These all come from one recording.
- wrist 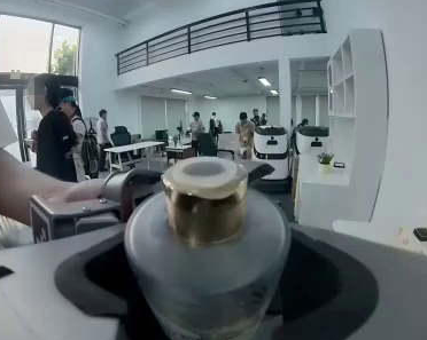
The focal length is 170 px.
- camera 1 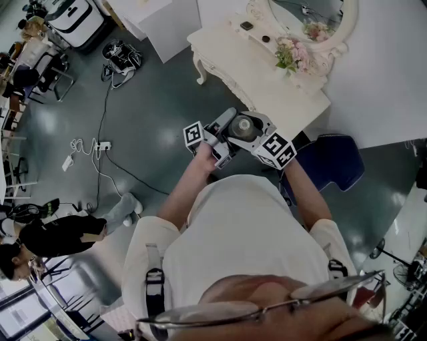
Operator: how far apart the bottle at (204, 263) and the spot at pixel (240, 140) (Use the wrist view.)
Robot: Roughly 3.42 m
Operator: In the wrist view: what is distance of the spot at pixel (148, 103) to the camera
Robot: Roughly 5.86 m
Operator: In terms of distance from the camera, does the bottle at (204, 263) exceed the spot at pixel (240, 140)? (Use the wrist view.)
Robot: No
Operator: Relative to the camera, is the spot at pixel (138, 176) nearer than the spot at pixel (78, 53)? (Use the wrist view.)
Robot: Yes
